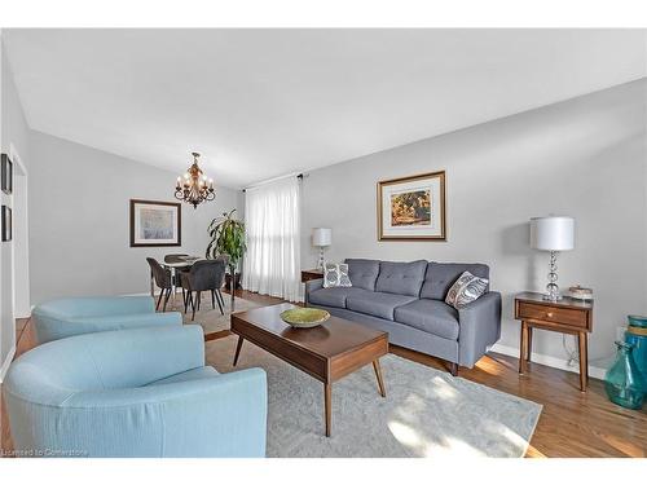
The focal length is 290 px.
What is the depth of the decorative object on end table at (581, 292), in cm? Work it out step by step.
Opposite edges: (567, 289), (593, 295)
True span ≈ 20.3 cm
Span in pixels = sqrt((593 - 567)^2 + (295 - 289)^2) = 27 px
Distance = focal length * true span / span in pixels = 290 * 20.3 / 27 = 218.0 cm
